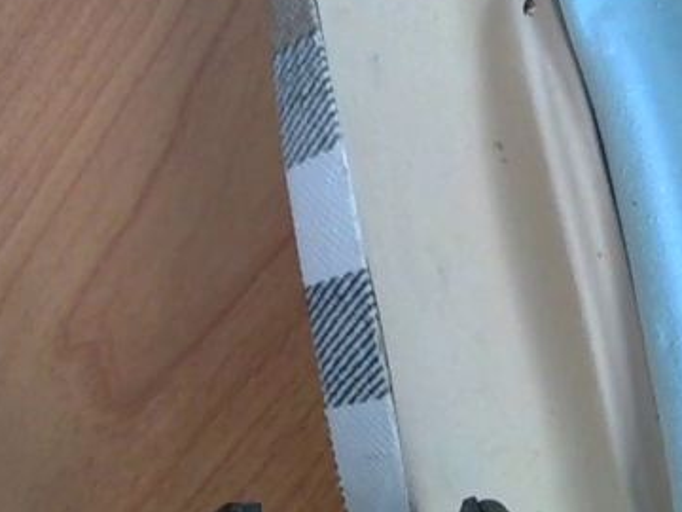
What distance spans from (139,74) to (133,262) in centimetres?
3.9

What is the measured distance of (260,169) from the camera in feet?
0.489

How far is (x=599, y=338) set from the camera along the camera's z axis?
127mm

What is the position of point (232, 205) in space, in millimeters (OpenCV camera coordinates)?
(-22, -10, 149)

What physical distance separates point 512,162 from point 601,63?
23 millimetres

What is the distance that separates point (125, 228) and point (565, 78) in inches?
3.52

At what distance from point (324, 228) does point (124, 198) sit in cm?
6.8

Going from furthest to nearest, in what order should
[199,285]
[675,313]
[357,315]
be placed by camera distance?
[199,285], [675,313], [357,315]

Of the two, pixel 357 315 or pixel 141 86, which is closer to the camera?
pixel 357 315

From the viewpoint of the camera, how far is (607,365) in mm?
126

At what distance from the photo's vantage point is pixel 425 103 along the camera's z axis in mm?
130

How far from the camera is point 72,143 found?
0.503ft

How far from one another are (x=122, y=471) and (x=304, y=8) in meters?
0.094

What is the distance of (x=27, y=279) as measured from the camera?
15.0 cm

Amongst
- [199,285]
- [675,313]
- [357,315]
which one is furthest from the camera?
[199,285]

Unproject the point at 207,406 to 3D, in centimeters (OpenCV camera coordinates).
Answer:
(-2.6, 2.9, 14.3)

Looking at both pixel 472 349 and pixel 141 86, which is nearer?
pixel 472 349

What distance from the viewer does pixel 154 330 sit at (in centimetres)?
14.6

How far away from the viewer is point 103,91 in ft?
0.507

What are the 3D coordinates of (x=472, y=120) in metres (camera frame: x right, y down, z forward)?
(0.024, -0.024, 0.135)

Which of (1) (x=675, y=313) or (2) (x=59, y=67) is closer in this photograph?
(1) (x=675, y=313)

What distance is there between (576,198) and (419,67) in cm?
3.6

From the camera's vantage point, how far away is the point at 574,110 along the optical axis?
0.133 meters
